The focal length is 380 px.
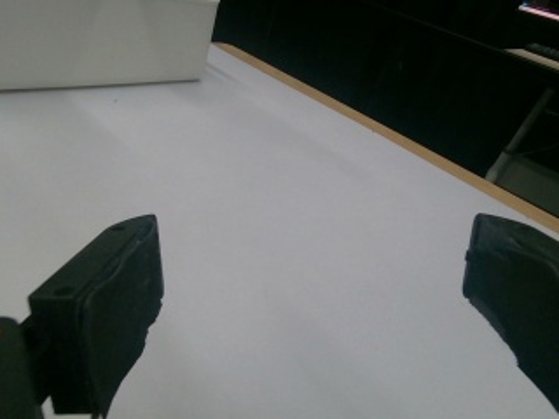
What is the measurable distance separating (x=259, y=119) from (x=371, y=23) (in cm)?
125.6

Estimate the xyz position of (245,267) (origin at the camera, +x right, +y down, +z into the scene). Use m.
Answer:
(-0.021, 0.036, 0.235)

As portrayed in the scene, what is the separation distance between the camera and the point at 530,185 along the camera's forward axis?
153.6 cm

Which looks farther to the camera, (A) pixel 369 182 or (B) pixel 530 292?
(A) pixel 369 182

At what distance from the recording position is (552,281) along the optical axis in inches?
2.76

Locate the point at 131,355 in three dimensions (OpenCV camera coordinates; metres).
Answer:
(-0.031, 0.031, 0.080)

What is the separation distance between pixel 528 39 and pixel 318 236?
1588mm

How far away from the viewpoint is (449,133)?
1657 millimetres

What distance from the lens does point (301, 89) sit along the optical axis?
24.01 inches

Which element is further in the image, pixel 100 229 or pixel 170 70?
pixel 170 70

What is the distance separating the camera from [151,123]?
35.8 cm

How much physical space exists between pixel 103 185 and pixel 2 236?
0.072 meters

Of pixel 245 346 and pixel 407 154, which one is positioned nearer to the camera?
pixel 245 346

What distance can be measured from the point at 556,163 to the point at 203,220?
5.814ft

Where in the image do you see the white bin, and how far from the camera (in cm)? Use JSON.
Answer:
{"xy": [67, 41], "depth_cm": 34.1}

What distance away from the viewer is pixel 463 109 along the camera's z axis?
1587 millimetres

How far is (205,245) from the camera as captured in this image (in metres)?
0.242

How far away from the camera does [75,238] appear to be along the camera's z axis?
22.2 centimetres
